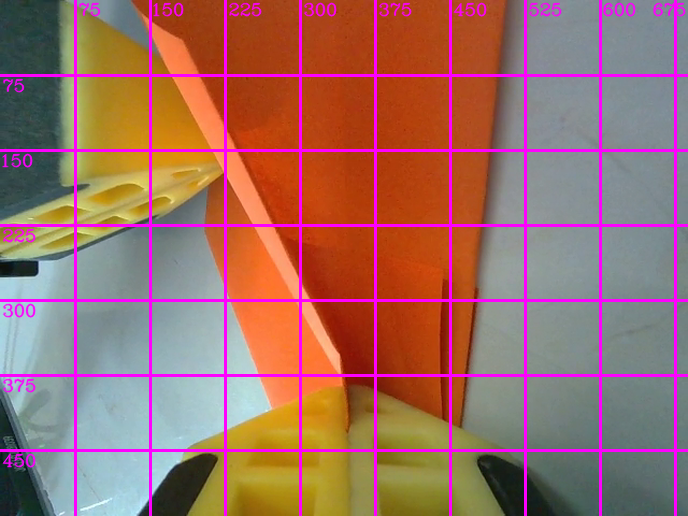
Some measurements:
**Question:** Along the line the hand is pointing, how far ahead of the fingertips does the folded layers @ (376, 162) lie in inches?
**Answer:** 0.8 inches

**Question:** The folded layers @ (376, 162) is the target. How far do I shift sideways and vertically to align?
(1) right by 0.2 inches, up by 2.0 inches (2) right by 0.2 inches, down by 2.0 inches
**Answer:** (1)

